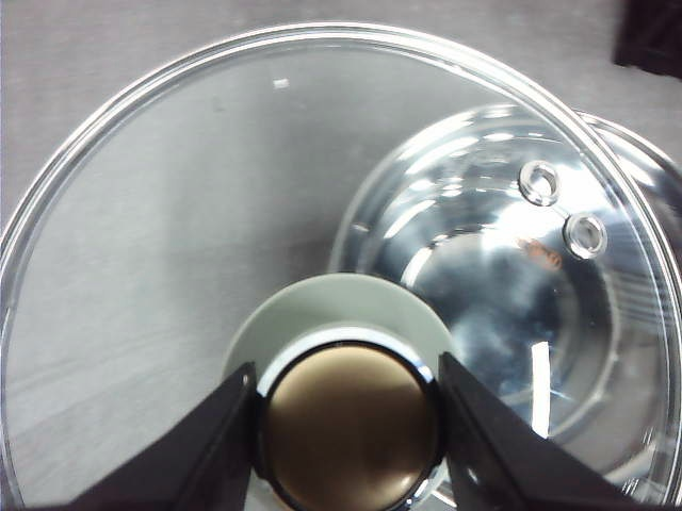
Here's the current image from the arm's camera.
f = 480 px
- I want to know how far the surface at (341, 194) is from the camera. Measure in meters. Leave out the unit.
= 0.428
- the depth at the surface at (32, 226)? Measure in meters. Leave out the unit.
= 0.158
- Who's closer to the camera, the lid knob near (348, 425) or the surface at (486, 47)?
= lid knob near (348, 425)
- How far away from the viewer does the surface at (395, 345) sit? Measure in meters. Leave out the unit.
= 0.110
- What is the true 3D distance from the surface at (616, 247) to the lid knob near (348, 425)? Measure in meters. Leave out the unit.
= 0.123
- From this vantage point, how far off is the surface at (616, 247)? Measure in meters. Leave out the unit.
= 0.174
